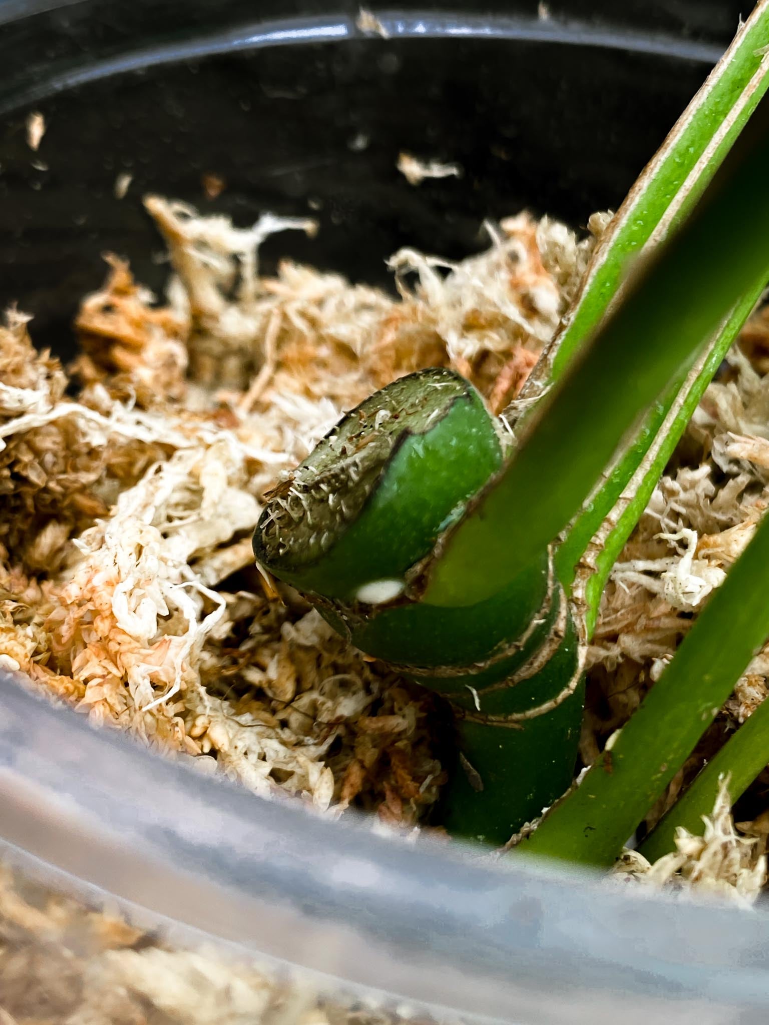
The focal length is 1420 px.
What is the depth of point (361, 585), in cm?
13.3
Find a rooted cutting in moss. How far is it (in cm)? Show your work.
Position in the image: (386, 574)
Endpoints: (349, 414), (541, 808)
Size in the image = √((541 - 349)² + (808 - 414)²) = 438 px
True size ≈ 4.2 cm
Depth = focal length · true size / size in the image = 1420 · 4.2 / 438 = 13.6 cm
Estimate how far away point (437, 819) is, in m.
0.160
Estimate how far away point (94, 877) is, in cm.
10.5
